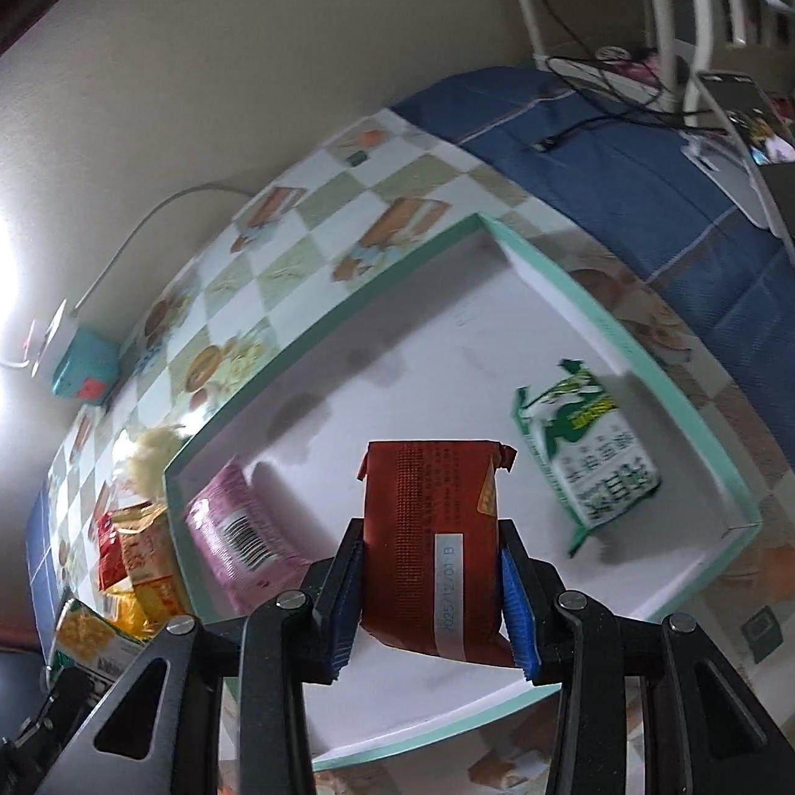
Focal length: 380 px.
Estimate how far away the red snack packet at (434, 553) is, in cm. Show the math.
Physical size ≈ 3.9 cm
Opposite edges: (364, 553), (499, 554)
Apparent size = √((499 − 364)² + (554 − 553)²) = 135 px
Distance from the camera = focal length × physical size / apparent size = 380 × 3.9 / 135 = 11.0 cm
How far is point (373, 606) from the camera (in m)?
0.10
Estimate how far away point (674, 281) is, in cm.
18.2
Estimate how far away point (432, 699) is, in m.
0.16
